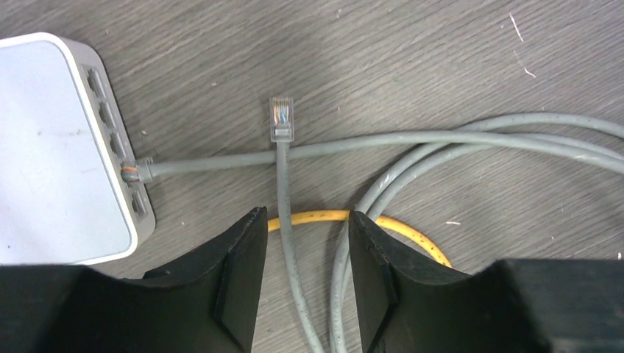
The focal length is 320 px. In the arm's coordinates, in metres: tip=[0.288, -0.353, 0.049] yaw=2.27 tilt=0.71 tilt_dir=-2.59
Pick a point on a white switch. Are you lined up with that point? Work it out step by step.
White switch: at (51, 147)
Spot straight below the gripper: (300, 200)
Offset right in the image: about -0.112 m
Offset up in the image: about 0.033 m
Image right, in the arm's axes = (cos(yaw), sin(yaw)) = (cos(2.27), sin(2.27)) = (-0.644, 0.765)
Image up, in the arm's axes = (-sin(yaw), cos(yaw)) = (-0.765, -0.644)
Move = offset right * image right + offset up * image up = -0.112 * (-0.644, 0.765) + 0.033 * (-0.765, -0.644) = (0.047, -0.107) m
Goal = tip + move = (0.288, -0.353) + (0.047, -0.107) = (0.335, -0.460) m
Length of the move = sqrt(0.047^2 + (-0.107)^2) = 0.117 m
Lined up (within 0.02 m)? 0.117 >= 0.02, so no
